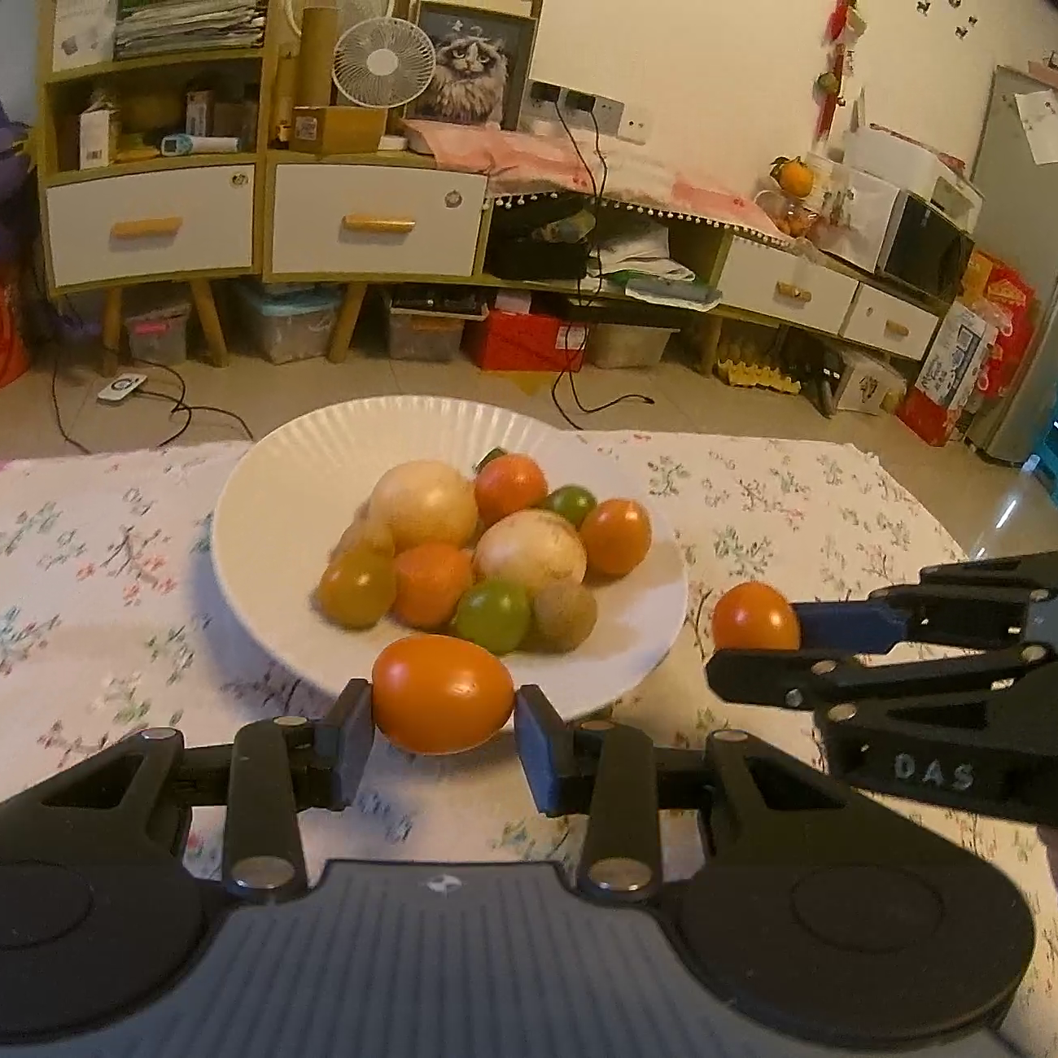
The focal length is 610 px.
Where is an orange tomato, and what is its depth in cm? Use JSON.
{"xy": [441, 696], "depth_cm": 14.1}
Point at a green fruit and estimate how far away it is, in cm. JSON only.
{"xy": [491, 618], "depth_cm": 23.1}
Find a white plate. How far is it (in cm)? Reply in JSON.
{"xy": [300, 483], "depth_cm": 28.2}
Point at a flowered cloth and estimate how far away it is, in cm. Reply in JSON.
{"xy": [56, 615], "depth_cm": 23.2}
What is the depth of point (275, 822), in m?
0.071
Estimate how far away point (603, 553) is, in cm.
26.1
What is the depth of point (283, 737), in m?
0.097
